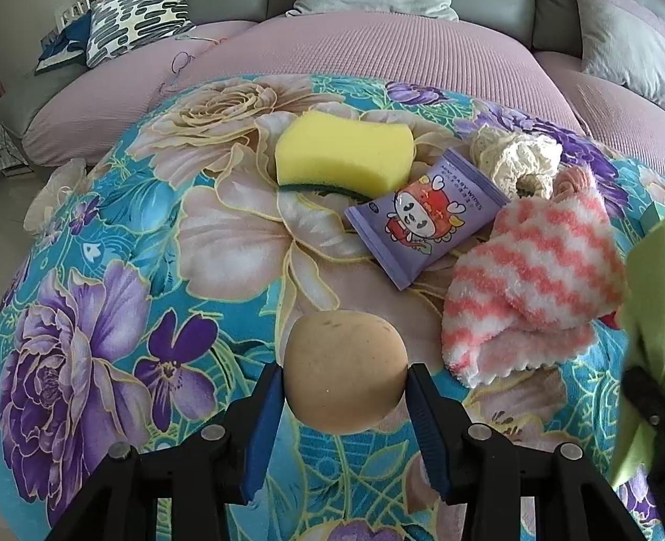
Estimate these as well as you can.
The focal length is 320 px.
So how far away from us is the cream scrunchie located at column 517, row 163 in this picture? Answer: The depth is 20.5 cm.
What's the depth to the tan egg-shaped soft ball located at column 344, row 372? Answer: Maybe 10.7 cm.
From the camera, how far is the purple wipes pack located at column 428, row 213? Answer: Depth: 19.1 cm.
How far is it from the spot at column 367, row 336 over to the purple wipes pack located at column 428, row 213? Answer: roughly 10.9 cm
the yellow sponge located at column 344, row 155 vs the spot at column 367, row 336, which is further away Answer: The yellow sponge located at column 344, row 155 is more distant.
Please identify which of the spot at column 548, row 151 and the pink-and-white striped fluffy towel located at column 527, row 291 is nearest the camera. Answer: Looks like the pink-and-white striped fluffy towel located at column 527, row 291.
